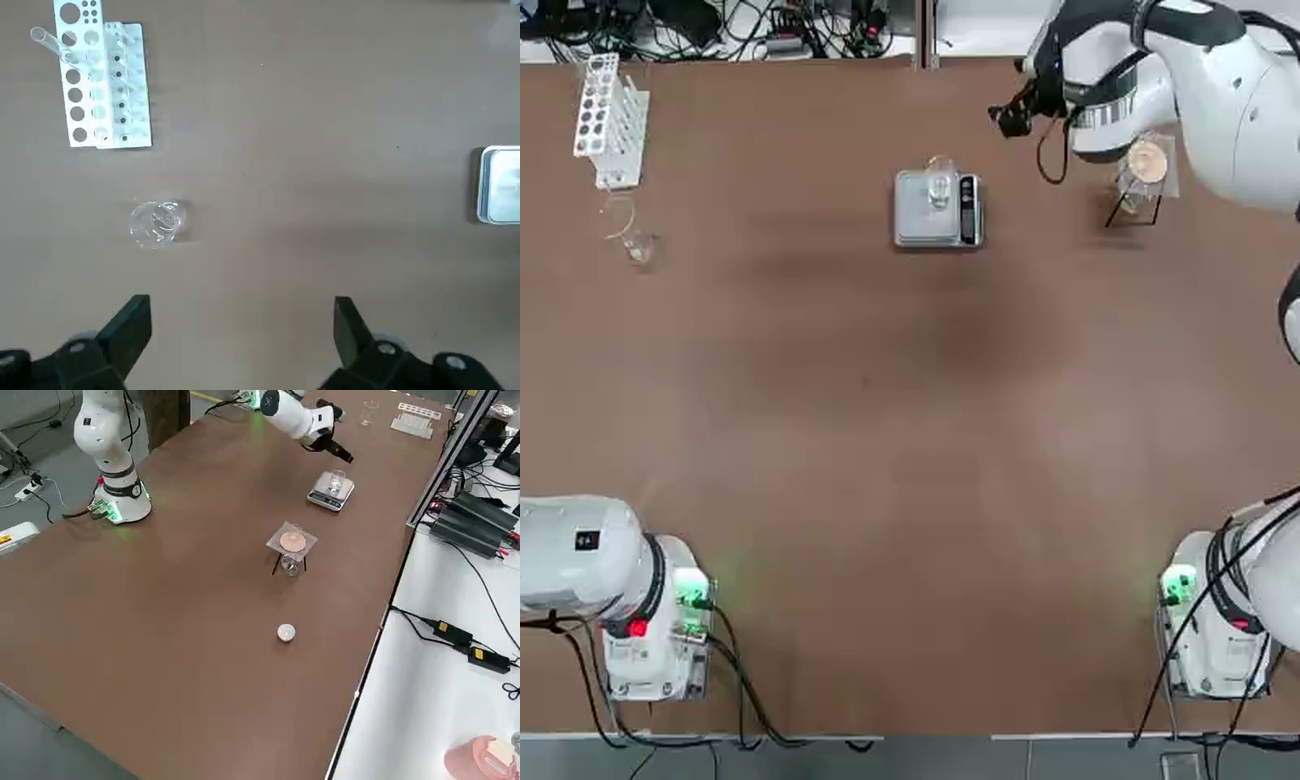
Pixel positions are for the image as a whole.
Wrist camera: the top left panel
The white test-tube rack at [84, 93] has a depth from the camera of 0.486m.
The image puts pixel [367, 322] at a depth of 0.642m.
The camera's distance to pixel [16, 73] comes out to 0.572m.
Measured from the camera, pixel [382, 78] is 0.590m away.
Along the viewing axis, pixel [80, 56] lies beyond pixel [128, 329] by 0.361m.
Given pixel [78, 228] and pixel [348, 311], the farther one from the lens is pixel [78, 228].
